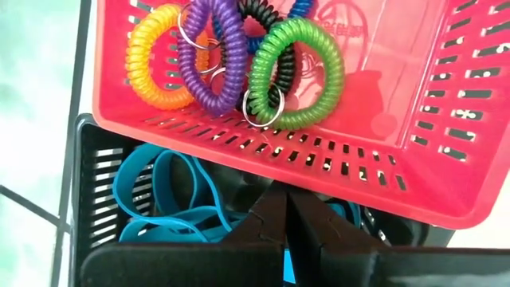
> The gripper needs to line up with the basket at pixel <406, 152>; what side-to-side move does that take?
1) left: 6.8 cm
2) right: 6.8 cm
2
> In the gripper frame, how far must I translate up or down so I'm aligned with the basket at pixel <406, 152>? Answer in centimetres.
up: 0.6 cm
